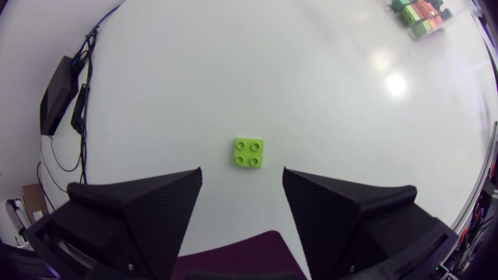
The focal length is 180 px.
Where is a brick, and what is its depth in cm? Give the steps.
Position in the image: (248, 152)
Endpoints: (233, 151), (262, 154)
Size in the image = √((262 - 233)² + (154 - 151)²) = 29 px
Physical size ≈ 3.4 cm
Depth = focal length · physical size / size in the image = 180 · 3.4 / 29 = 21.1 cm
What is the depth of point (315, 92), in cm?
20.1
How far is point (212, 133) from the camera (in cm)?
22.0
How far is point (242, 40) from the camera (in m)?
0.222
